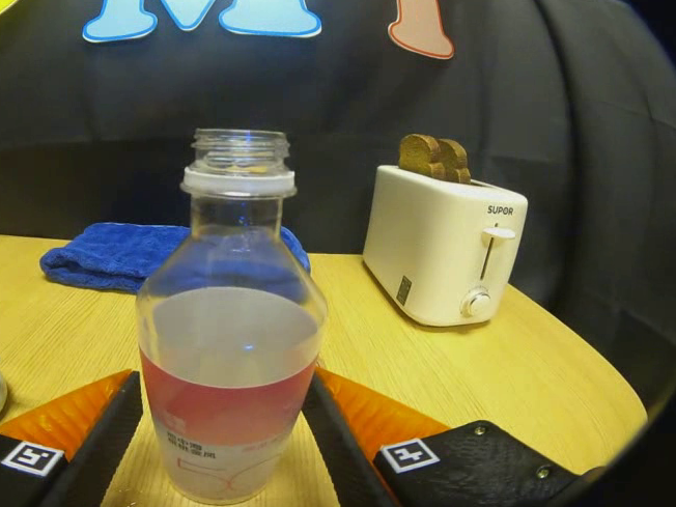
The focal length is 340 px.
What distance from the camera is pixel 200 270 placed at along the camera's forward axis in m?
0.074

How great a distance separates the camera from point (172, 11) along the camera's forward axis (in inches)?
11.85

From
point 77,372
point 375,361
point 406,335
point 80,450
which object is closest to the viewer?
point 80,450

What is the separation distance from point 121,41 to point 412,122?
47.2cm

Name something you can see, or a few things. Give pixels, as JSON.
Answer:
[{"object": "light wood table", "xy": [486, 381]}]

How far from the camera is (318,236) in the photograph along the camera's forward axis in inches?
20.86

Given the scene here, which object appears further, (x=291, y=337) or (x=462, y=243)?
(x=462, y=243)

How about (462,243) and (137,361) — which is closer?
(137,361)

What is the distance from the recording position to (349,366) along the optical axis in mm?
270

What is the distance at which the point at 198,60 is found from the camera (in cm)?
34.9

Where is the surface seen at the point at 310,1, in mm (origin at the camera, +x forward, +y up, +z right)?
(367, 433, 6)

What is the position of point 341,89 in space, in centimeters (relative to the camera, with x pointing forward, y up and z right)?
(44.2, 27.4, 2.5)

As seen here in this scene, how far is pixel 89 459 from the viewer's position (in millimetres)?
57

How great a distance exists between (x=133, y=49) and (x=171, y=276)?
45.7 cm

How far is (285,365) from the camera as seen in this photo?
83mm

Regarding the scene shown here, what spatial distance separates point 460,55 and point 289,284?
2.101 feet

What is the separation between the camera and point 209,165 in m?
0.068

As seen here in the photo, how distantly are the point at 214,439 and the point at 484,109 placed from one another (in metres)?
0.675
